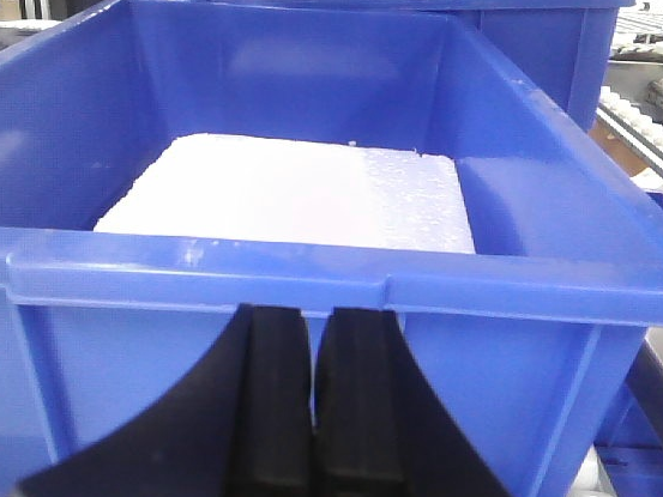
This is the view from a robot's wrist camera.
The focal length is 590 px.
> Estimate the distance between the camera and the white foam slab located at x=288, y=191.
roughly 437 millimetres
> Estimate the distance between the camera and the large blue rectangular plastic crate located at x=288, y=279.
roughly 181 millimetres
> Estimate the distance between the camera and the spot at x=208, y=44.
roughly 606 millimetres
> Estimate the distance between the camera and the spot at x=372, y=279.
roughly 185 millimetres
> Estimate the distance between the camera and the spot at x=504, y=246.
roughly 369 millimetres
